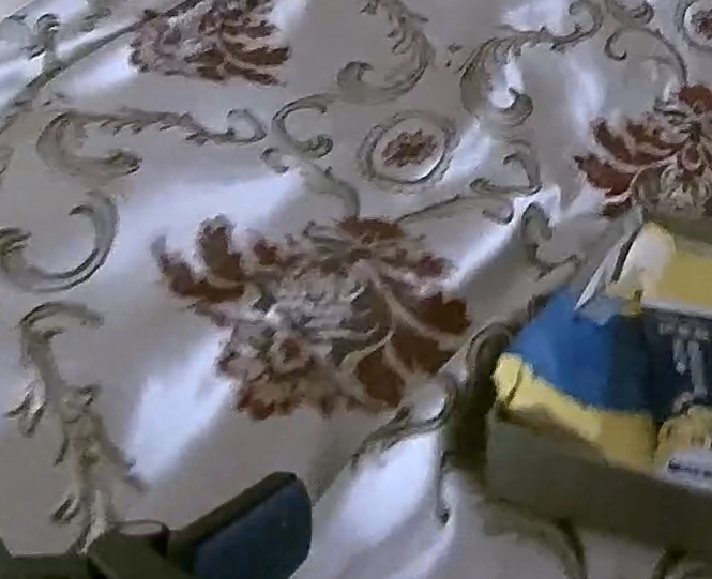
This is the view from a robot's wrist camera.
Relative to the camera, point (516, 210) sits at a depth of 48.3 cm.
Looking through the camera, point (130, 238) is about 36.0 cm away.
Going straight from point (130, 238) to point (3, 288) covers 7.7 cm.
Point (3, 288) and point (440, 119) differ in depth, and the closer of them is point (3, 288).
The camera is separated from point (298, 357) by 33.5 cm.
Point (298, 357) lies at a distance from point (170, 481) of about 9.0 cm.
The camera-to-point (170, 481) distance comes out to 26.3 cm.
